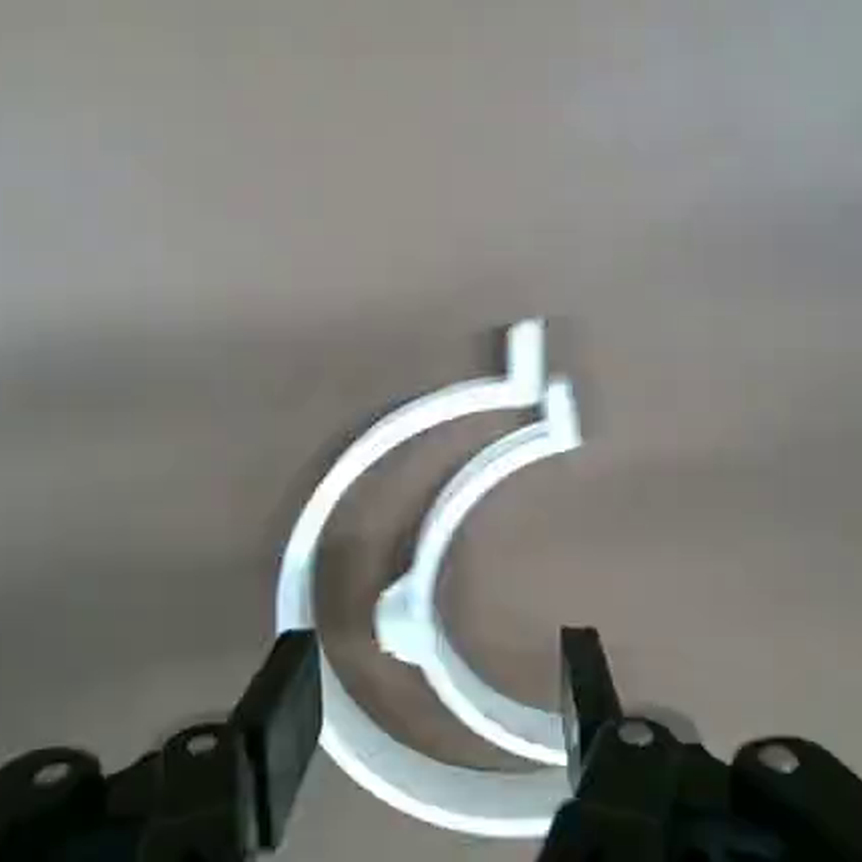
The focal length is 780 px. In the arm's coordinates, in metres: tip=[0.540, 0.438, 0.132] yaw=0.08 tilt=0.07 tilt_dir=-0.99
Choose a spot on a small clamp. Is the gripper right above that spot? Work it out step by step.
Small clamp: pixel (467, 483)
Going straight down, the gripper lands at: (452, 486)
Offset right in the image ~ 0.004 m
Offset up in the image ~ 0.002 m
Image right, in the arm's axes = (cos(yaw), sin(yaw)) = (cos(0.08), sin(0.08)) = (0.997, 0.080)
Image up, in the arm's axes = (-sin(yaw), cos(yaw)) = (-0.080, 0.997)
Move = offset right * image right + offset up * image up = 0.004 * (0.997, 0.080) + 0.002 * (-0.080, 0.997) = (0.004, 0.002) m
New position = tip + move = (0.540, 0.438) + (0.004, 0.002) = (0.544, 0.440) m
Distance to move = sqrt(0.004**2 + 0.002**2) = 0.004 m
Lined up (within 0.02 m)? 0.004 < 0.02, so yes
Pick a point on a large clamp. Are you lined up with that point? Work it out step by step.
Large clamp: pixel (312, 519)
Going straight down, the gripper lands at: (452, 486)
Offset right in the image ~ -0.048 m
Offset up in the image ~ -0.009 m
Image right, in the arm's axes = (cos(yaw), sin(yaw)) = (cos(0.08), sin(0.08)) = (0.997, 0.080)
Image up, in the arm's axes = (-sin(yaw), cos(yaw)) = (-0.080, 0.997)
Move = offset right * image right + offset up * image up = -0.048 * (0.997, 0.080) + (-0.009) * (-0.080, 0.997) = (-0.047, -0.013) m
New position = tip + move = (0.540, 0.438) + (-0.047, -0.013) = (0.493, 0.425) m
Distance to move = sqrt((-0.047)**2 + (-0.013)**2) = 0.049 m
Lined up (within 0.02 m)? 0.049 >= 0.02, so no
